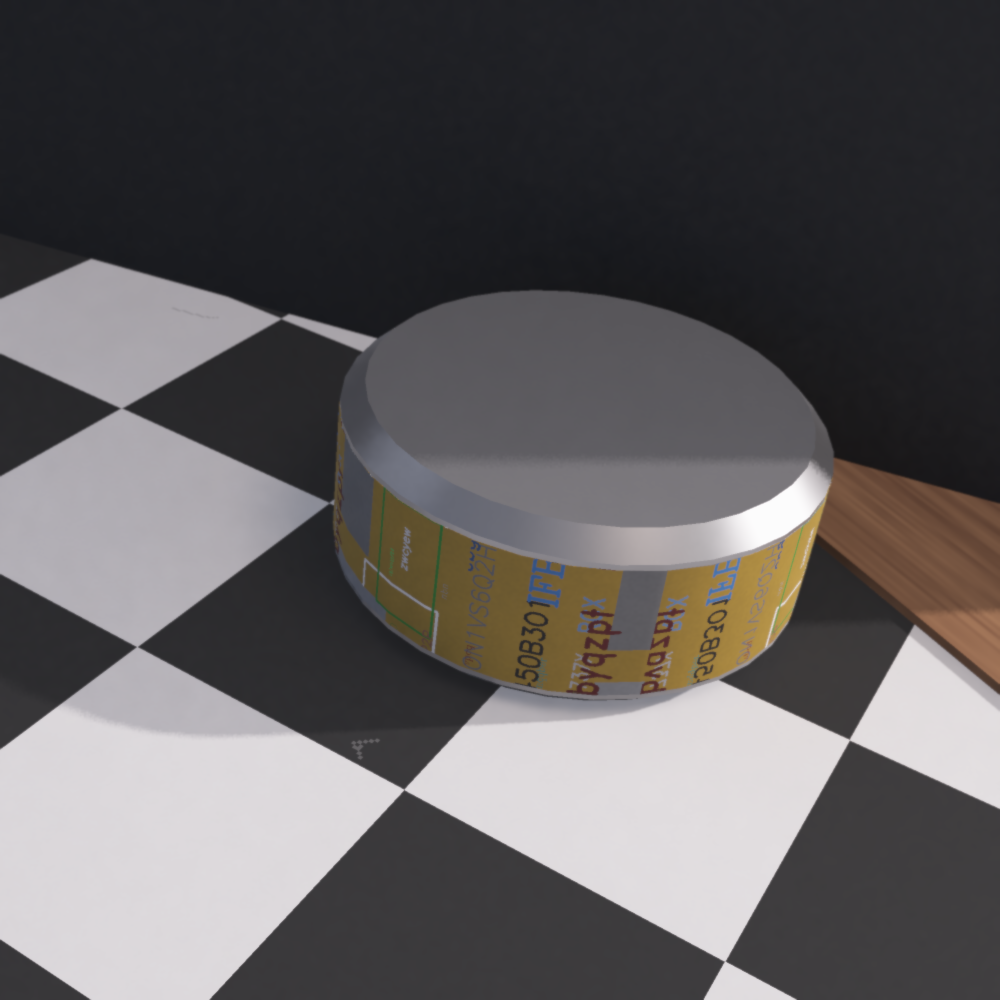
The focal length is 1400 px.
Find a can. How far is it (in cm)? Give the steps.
Location: (576, 493)
Edge pixels: (337, 442), (811, 548)
Size in the image = √((811 − 337)² + (548 − 442)²) = 486 px
Actual size ≈ 8.0 cm
Distance from the camera = focal length × actual size ÷ size in the image = 1400 × 8.0 ÷ 486 = 23.0 cm
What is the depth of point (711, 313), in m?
0.29
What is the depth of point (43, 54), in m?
0.31
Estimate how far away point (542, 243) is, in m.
0.29
